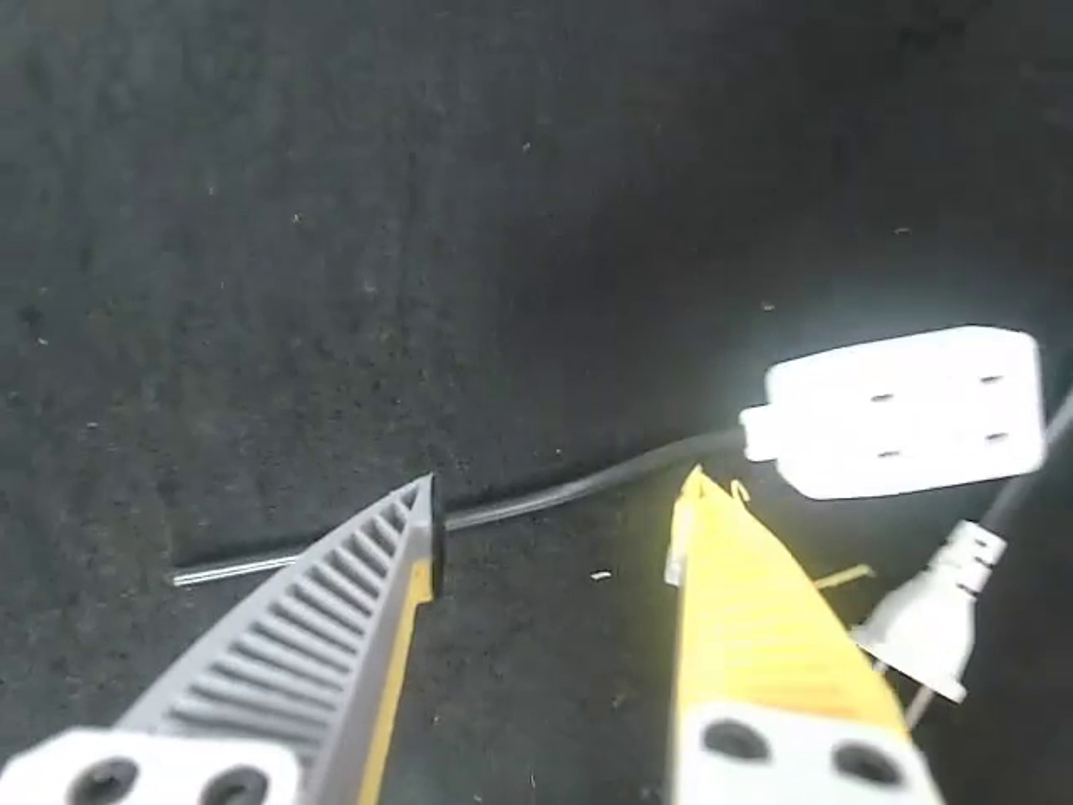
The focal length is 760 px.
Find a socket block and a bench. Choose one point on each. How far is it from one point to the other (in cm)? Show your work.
Socket block: at (897, 411), depth: about 14.6 cm
Bench: at (253, 202), depth: about 16.4 cm
Difference in the image plane: about 13.7 cm
Depth difference = 16.4 - 14.6 = 1.8 cm
Total distance = sqrt(difference in the image plane^2 + depth difference^2) = sqrt(13.7^2 + 1.8^2) = 13.8 cm
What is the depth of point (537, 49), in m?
0.162
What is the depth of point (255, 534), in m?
0.174
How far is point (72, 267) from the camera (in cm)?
16.5
